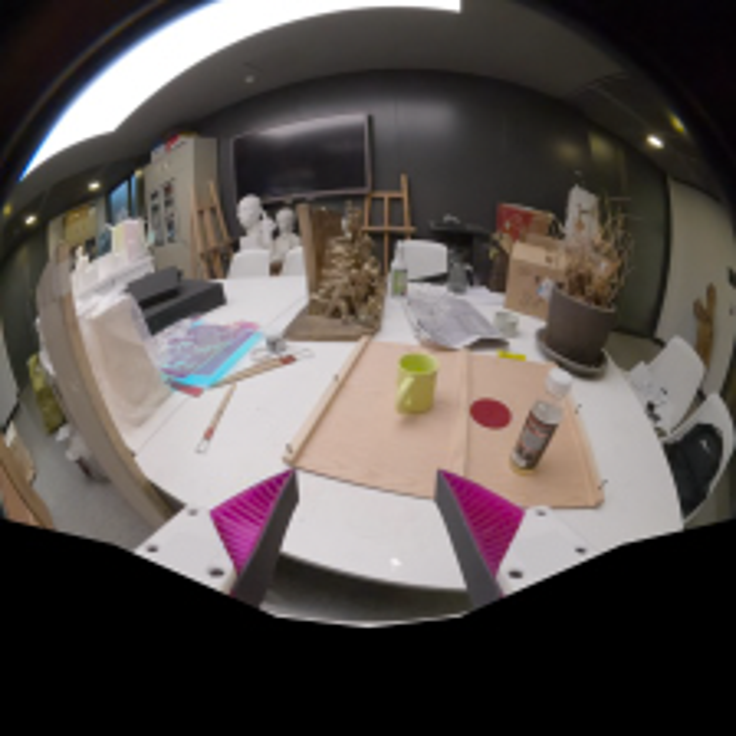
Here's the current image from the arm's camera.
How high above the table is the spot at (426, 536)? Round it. 0 inches
